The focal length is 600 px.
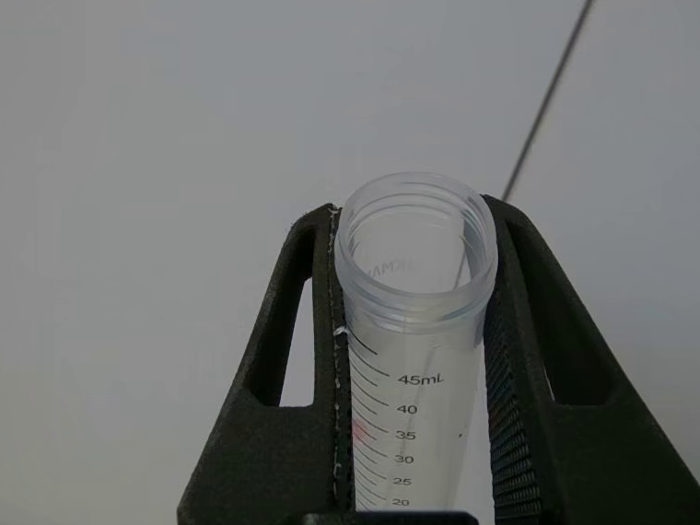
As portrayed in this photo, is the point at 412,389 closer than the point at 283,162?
Yes

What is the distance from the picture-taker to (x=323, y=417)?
4.38 inches

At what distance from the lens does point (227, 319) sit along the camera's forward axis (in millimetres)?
352

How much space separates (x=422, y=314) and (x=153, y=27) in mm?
216

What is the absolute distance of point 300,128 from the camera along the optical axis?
0.296 meters

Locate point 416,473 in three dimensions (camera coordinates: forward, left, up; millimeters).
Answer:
(180, -20, -63)

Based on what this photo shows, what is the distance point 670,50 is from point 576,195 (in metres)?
0.077

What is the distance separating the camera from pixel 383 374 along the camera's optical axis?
6.05 inches

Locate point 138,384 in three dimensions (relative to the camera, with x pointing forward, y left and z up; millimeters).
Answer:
(379, 132, -76)

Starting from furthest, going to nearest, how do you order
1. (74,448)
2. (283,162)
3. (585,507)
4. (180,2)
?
(74,448)
(283,162)
(180,2)
(585,507)

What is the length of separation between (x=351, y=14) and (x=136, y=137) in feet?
0.414

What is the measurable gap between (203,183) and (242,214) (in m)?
0.026

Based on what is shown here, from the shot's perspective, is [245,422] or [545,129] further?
[545,129]

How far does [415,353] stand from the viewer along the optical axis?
0.147m

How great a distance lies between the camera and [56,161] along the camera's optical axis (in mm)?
319

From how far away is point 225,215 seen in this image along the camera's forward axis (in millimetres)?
323

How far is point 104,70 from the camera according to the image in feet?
0.960
